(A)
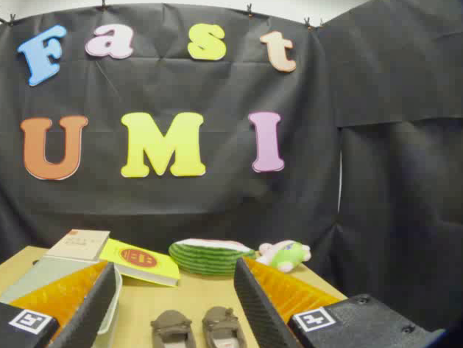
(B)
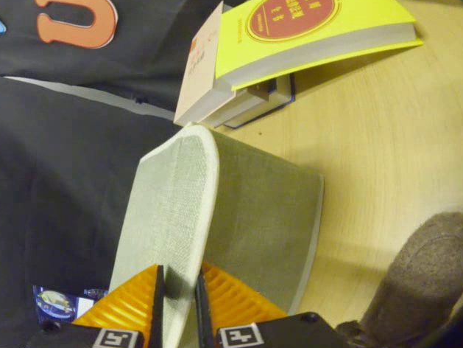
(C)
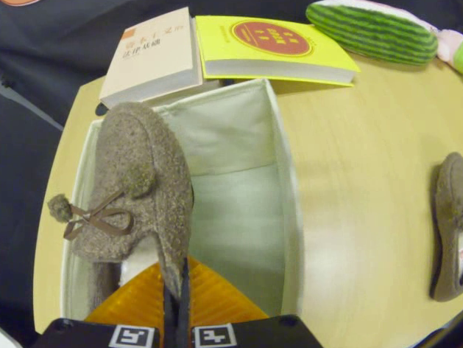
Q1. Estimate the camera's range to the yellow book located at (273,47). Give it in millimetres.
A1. The z-distance from the camera to the yellow book located at (273,47) is 311mm.

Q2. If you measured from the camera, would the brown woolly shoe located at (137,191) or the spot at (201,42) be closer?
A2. Between the brown woolly shoe located at (137,191) and the spot at (201,42), the one closer to the camera is the brown woolly shoe located at (137,191).

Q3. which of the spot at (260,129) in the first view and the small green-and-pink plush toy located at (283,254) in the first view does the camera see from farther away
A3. Out of the spot at (260,129) in the first view and the small green-and-pink plush toy located at (283,254) in the first view, the one further from the camera is the spot at (260,129) in the first view.

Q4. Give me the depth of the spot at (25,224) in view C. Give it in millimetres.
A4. The spot at (25,224) in view C sits 618mm from the camera.

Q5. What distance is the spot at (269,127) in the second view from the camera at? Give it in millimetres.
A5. Along the camera's viewing axis, the spot at (269,127) in the second view is 382mm out.

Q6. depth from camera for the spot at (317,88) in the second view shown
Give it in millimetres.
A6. The spot at (317,88) in the second view shown appears at a camera distance of 306mm.

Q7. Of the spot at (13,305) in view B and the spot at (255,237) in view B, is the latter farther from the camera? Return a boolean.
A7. false

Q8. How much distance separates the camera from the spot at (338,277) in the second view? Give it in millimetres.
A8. Along the camera's viewing axis, the spot at (338,277) in the second view is 198mm out.

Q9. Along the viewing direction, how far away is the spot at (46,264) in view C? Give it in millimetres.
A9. The distance between the lens and the spot at (46,264) in view C is 311mm.

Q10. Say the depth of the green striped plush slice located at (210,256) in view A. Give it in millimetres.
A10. As far as I can tell, the green striped plush slice located at (210,256) in view A is 700mm from the camera.

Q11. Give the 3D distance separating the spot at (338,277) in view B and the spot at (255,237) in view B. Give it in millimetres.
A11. Going straight from the spot at (338,277) in view B to the spot at (255,237) in view B covers 115mm.

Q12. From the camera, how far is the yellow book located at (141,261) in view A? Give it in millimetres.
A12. The z-distance from the camera to the yellow book located at (141,261) in view A is 677mm.

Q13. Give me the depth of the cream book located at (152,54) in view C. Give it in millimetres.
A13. The distance between the lens and the cream book located at (152,54) in view C is 323mm.

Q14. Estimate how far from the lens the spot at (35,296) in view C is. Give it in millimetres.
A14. The scene depth at the spot at (35,296) in view C is 280mm.

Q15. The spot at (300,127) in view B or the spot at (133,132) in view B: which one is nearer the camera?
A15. Between the spot at (300,127) in view B and the spot at (133,132) in view B, the one closer to the camera is the spot at (300,127) in view B.

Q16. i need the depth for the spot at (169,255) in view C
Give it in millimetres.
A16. The spot at (169,255) in view C lies at roughly 115mm from the camera.

